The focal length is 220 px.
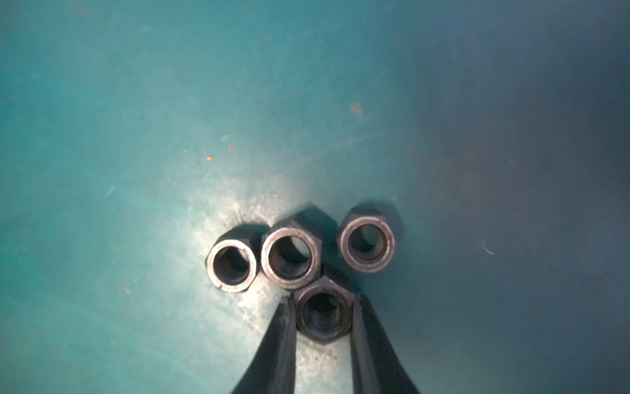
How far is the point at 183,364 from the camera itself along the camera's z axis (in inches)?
3.98

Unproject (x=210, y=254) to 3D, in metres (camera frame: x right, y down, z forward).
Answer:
(-0.040, 0.023, 0.087)

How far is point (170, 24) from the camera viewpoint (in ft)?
0.304

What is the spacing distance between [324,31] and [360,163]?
0.170 ft

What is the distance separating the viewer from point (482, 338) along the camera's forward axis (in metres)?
0.092

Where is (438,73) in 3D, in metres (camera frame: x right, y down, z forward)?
(0.050, -0.044, 0.088)

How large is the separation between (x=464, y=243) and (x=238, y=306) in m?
0.099

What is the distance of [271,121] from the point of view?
9.2 centimetres

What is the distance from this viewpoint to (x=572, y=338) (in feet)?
0.296

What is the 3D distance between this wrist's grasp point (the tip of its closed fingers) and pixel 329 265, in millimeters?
22

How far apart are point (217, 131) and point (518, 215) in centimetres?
12.8

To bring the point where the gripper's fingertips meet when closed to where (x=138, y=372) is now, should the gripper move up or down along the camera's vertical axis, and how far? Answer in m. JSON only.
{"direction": "down", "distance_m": 0.028}

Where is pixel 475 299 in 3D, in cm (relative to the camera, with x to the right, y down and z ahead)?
(6.8, 4.2, 9.2)

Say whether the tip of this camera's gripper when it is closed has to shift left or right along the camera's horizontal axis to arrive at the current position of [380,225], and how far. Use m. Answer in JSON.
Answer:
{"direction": "right", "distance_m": 0.020}

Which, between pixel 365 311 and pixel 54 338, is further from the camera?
pixel 54 338

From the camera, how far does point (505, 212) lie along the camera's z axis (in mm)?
89

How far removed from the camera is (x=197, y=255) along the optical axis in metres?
0.098

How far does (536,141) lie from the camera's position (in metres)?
0.087

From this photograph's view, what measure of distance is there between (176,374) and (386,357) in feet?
0.325

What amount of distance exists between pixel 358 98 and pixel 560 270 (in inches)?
4.11

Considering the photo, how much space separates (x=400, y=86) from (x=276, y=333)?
96 mm

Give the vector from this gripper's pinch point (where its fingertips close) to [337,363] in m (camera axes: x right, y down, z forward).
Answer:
(0.006, 0.019, 0.002)

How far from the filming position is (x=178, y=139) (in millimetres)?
95
